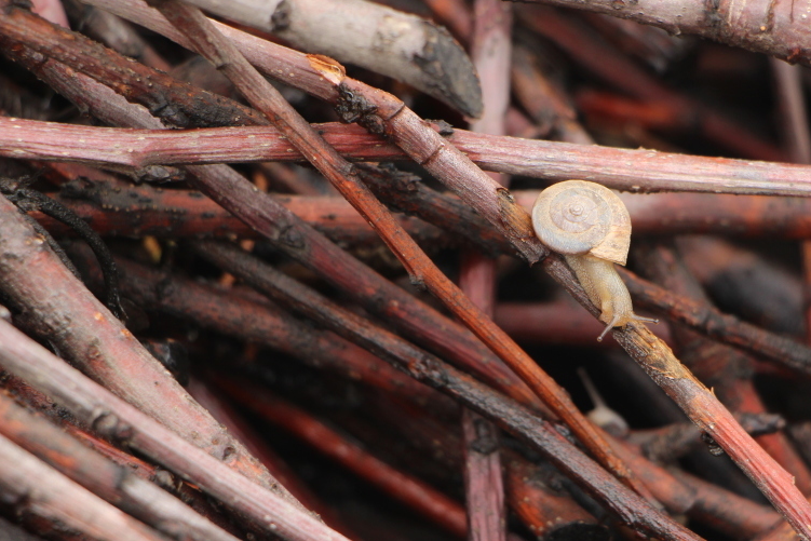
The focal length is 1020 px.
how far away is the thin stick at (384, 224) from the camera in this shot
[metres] 0.125 metres
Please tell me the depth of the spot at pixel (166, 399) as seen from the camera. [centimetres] 12.0 centimetres
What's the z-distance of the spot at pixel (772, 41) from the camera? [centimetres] 13.0 centimetres
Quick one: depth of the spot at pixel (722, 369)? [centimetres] 15.8 centimetres
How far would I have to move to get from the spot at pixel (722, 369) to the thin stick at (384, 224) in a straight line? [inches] 2.4 inches
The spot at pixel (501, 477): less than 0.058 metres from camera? no
